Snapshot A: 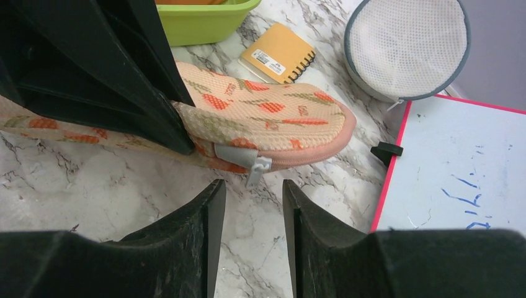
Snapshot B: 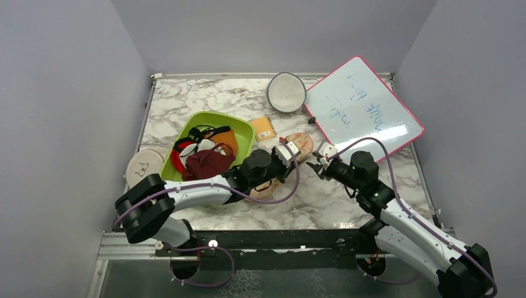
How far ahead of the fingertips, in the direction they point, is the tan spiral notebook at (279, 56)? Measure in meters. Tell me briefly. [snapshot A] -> The tan spiral notebook at (279, 56) is 0.276 m ahead.
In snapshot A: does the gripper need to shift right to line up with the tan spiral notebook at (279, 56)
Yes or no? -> Yes.
